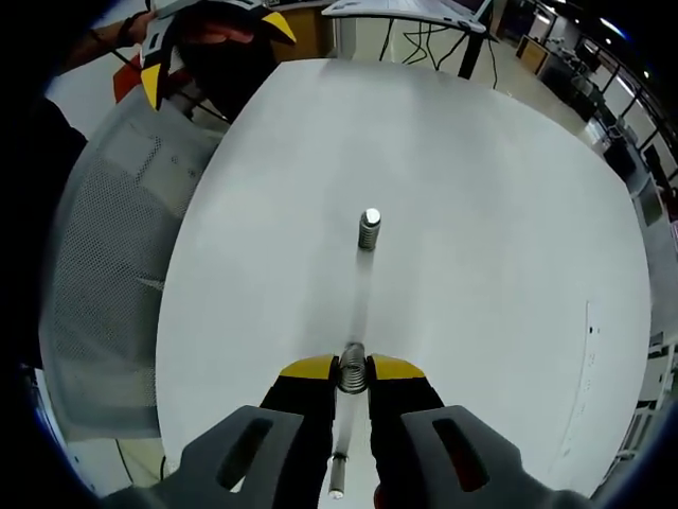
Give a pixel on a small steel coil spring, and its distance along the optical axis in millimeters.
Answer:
(352, 381), 100 millimeters

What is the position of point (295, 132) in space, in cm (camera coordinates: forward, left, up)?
(25.4, 6.9, 16.6)

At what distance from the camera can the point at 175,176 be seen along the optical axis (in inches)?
8.66

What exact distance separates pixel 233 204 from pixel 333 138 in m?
0.143

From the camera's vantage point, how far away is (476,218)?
8.46 inches

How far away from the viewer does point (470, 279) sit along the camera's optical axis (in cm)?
19.6

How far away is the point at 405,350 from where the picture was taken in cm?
18.0

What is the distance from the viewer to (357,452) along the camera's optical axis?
15.1cm

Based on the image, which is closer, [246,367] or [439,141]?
[246,367]

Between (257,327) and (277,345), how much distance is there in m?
0.024

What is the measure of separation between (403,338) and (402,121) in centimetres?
26.8

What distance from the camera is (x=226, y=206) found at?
224mm

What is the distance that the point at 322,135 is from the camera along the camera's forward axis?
0.250m

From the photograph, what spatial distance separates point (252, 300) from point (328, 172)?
155 mm

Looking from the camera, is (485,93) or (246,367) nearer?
(246,367)

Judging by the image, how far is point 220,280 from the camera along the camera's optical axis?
19.9 cm

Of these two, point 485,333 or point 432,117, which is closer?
point 485,333

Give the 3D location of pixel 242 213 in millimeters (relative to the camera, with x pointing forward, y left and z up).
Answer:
(220, 114, 49)
